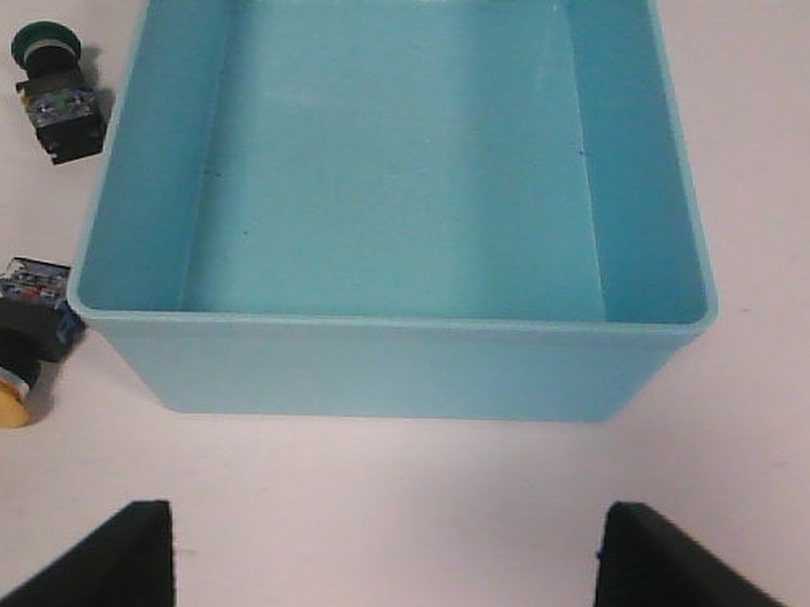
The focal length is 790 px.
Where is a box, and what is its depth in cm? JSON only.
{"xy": [376, 208], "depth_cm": 43.3}
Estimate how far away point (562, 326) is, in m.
0.286
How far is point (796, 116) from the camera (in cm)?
47.6
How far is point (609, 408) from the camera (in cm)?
35.9
